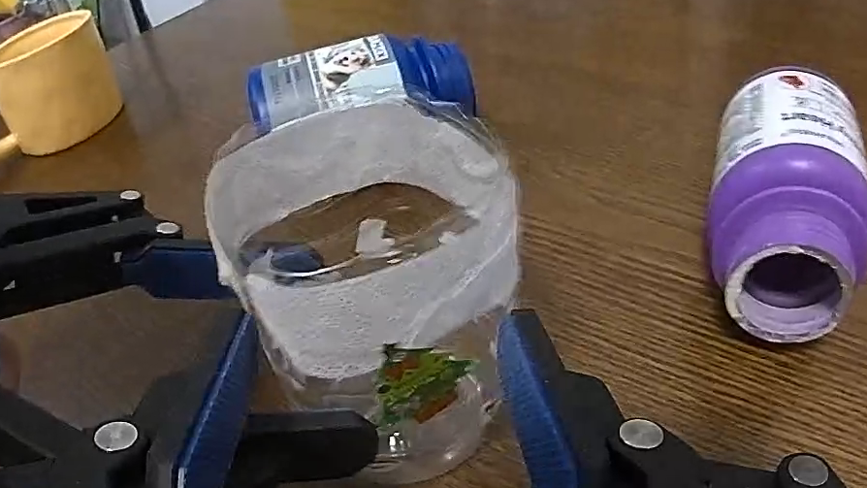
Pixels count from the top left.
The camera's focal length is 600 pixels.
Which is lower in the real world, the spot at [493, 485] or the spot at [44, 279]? the spot at [493, 485]
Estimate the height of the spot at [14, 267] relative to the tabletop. roughly 0.081 m
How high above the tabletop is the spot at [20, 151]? roughly 0.000 m
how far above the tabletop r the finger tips roughly 0.061 m
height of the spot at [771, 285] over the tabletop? roughly 0.022 m
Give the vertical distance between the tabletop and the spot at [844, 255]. roughly 0.048 m
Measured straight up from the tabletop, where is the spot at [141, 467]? roughly 0.093 m
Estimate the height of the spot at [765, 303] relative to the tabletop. roughly 0.018 m
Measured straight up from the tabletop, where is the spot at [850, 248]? roughly 0.047 m
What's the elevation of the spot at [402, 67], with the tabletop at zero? roughly 0.057 m
